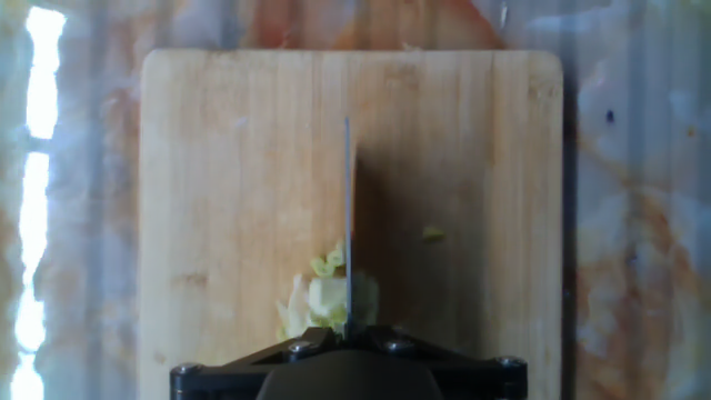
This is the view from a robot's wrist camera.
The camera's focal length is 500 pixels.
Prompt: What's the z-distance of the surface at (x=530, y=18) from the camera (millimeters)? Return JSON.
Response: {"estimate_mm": 295}

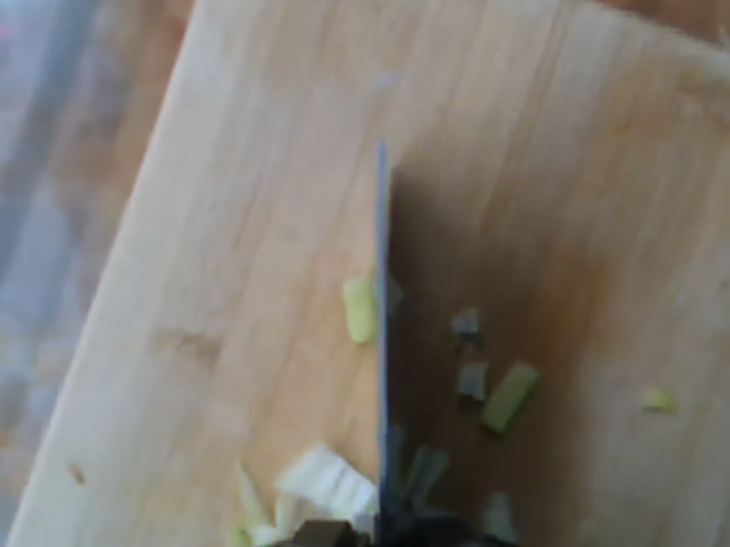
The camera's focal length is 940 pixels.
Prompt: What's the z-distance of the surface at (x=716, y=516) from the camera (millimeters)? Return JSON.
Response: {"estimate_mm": 280}

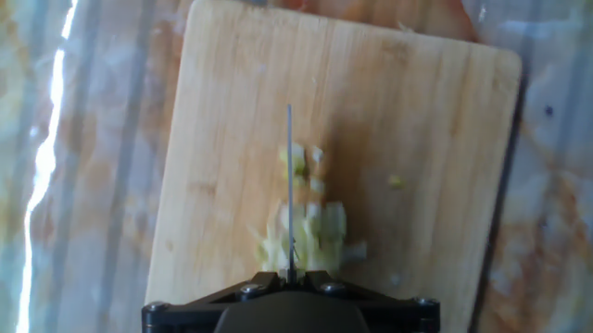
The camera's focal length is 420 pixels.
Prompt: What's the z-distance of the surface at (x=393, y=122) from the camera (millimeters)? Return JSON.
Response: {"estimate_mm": 295}

